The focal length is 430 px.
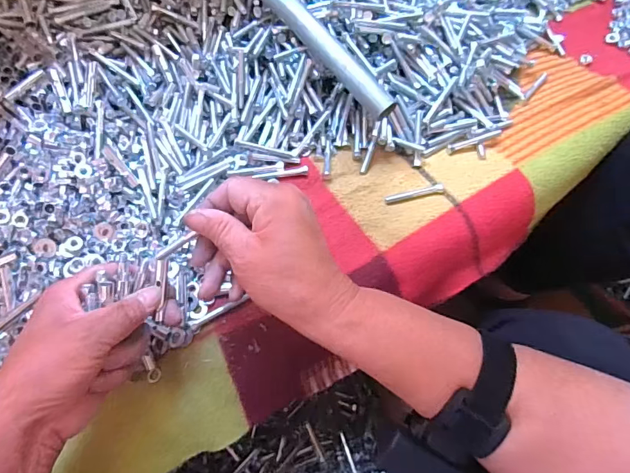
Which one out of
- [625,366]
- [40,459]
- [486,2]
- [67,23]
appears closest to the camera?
[40,459]

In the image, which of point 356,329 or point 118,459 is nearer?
point 356,329

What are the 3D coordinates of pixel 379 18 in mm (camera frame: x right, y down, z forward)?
(68, -233, 458)

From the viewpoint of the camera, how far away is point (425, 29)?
0.463 m

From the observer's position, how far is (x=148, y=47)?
17.27 inches

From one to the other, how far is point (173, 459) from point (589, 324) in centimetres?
34.9

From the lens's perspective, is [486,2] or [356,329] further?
[486,2]

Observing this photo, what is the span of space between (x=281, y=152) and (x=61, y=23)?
0.855ft

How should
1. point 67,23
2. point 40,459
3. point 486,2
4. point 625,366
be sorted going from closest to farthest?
point 40,459
point 625,366
point 67,23
point 486,2

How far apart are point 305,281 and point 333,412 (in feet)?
1.226

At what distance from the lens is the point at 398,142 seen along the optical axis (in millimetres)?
457

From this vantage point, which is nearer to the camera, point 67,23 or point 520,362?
point 520,362

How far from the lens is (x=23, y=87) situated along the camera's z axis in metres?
0.394

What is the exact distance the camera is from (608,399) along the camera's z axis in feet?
0.881

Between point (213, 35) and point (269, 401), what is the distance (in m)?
0.388

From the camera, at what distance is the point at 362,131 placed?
0.462 m

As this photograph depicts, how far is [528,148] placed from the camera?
0.479 metres

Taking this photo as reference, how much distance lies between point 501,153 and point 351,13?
0.220 meters

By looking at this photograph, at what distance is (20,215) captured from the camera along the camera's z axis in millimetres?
369

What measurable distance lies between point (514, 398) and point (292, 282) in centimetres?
14.6

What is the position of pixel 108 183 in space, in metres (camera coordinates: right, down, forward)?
(-0.190, -0.049, 0.383)

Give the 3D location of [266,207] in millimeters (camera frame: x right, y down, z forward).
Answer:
(-31, -19, 271)

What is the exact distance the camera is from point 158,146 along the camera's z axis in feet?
1.359
